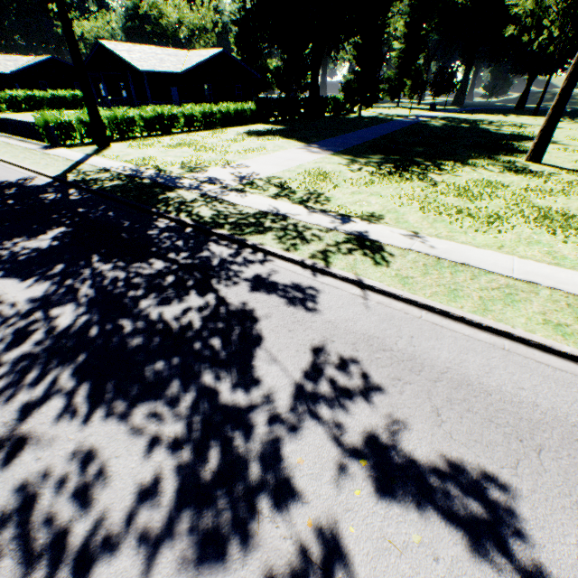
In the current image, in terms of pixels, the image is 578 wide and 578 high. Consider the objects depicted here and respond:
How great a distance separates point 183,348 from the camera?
4.67 metres

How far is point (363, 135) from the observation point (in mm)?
25344

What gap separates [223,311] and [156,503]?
308cm

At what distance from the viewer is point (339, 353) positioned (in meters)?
4.63

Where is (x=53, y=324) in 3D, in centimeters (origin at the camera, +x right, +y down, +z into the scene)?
(-414, 63, 508)

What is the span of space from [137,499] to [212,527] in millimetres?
846

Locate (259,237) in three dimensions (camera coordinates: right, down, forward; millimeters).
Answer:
(-803, -1420, 7902)

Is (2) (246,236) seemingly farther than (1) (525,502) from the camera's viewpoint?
Yes

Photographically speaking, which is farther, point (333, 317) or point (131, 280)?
point (131, 280)

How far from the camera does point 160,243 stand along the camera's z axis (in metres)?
7.75

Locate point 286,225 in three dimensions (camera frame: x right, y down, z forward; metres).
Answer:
(-0.07, -1.89, 8.59)

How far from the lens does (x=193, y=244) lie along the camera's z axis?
7.75m

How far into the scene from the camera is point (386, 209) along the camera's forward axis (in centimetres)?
1017

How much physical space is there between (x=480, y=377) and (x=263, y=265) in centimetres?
470

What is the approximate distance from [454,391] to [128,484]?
422cm

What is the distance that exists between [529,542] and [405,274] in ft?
15.1

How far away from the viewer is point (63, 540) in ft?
8.83

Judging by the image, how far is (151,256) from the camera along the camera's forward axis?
23.5ft

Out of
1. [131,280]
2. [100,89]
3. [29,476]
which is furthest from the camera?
[100,89]

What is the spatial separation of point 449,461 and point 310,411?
1.67 meters

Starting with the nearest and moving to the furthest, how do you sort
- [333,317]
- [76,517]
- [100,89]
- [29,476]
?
[76,517] < [29,476] < [333,317] < [100,89]

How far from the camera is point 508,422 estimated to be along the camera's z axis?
12.2 ft

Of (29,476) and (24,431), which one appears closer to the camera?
(29,476)
